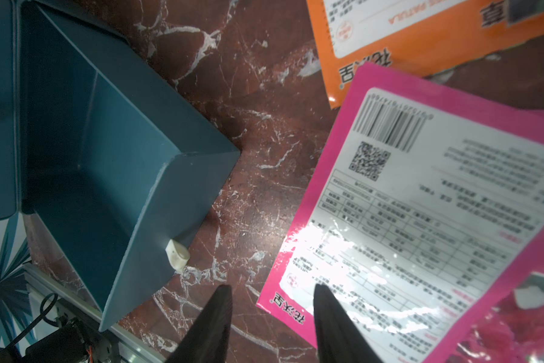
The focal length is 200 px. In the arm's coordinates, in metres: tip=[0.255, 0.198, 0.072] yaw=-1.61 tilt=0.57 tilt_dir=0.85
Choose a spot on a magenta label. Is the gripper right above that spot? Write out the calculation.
Magenta label: pixel (426, 204)
Going straight down, the gripper lands at: (306, 248)
Offset right in the picture ≈ 0.065 m
Offset up in the picture ≈ 0.037 m
Picture right, in the arm's axes = (cos(yaw), sin(yaw)) = (cos(-1.61), sin(-1.61)) = (-0.039, -0.999)
Picture up, in the arm's axes = (-sin(yaw), cos(yaw)) = (0.999, -0.039)
Move = offset right * picture right + offset up * picture up = 0.065 * (-0.039, -0.999) + 0.037 * (0.999, -0.039) = (0.034, -0.066) m
Goal = tip + move = (0.255, 0.198) + (0.034, -0.066) = (0.289, 0.132) m
Distance to move = sqrt(0.034^2 + (-0.066)^2) = 0.074 m
Lined up (within 0.02 m)? 0.074 >= 0.02, so no
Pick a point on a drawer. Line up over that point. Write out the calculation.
Drawer: pixel (95, 157)
Going straight down, the gripper lands at: (306, 248)
Offset right in the picture ≈ -0.278 m
Offset up in the picture ≈ 0.055 m
Picture right, in the arm's axes = (cos(yaw), sin(yaw)) = (cos(-1.61), sin(-1.61)) = (-0.039, -0.999)
Picture up, in the arm's axes = (-sin(yaw), cos(yaw)) = (0.999, -0.039)
Move = offset right * picture right + offset up * picture up = -0.278 * (-0.039, -0.999) + 0.055 * (0.999, -0.039) = (0.066, 0.276) m
Goal = tip + move = (0.255, 0.198) + (0.066, 0.276) = (0.321, 0.474) m
Distance to move = sqrt(0.066^2 + 0.276^2) = 0.284 m
Lined up already (within 0.02 m)? 0.284 >= 0.02, so no
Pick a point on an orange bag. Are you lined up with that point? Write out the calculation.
Orange bag: pixel (394, 47)
Going straight down, the gripper lands at: (306, 248)
Offset right in the picture ≈ 0.046 m
Offset up in the picture ≈ 0.114 m
Picture right, in the arm's axes = (cos(yaw), sin(yaw)) = (cos(-1.61), sin(-1.61)) = (-0.039, -0.999)
Picture up, in the arm's axes = (-sin(yaw), cos(yaw)) = (0.999, -0.039)
Move = offset right * picture right + offset up * picture up = 0.046 * (-0.039, -0.999) + 0.114 * (0.999, -0.039) = (0.112, -0.050) m
Goal = tip + move = (0.255, 0.198) + (0.112, -0.050) = (0.367, 0.148) m
Distance to move = sqrt(0.112^2 + (-0.050)^2) = 0.123 m
Lined up (within 0.02 m)? 0.123 >= 0.02, so no
